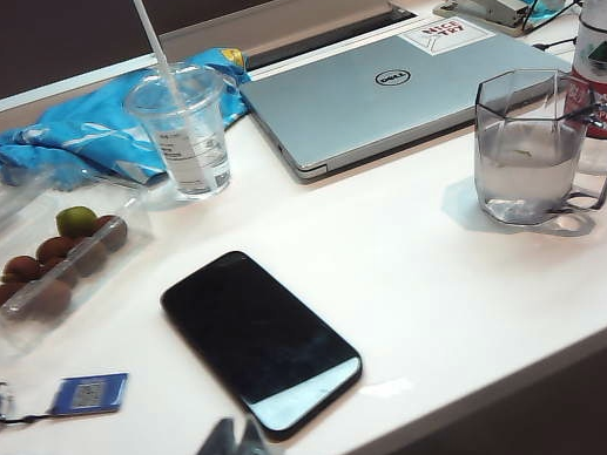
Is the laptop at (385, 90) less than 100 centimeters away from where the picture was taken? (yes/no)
Yes.
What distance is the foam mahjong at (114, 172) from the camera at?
I can't spot any foam mahjong.
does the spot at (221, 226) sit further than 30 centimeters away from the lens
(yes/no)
Yes.
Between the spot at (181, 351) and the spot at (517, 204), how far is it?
Approximately 28.2 centimeters.
